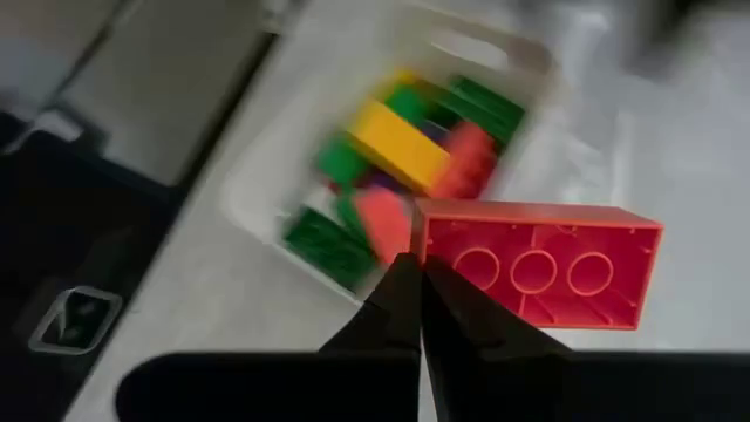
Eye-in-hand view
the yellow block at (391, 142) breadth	3.5 cm
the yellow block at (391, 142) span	6.8 cm
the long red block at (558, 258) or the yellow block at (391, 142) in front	The long red block
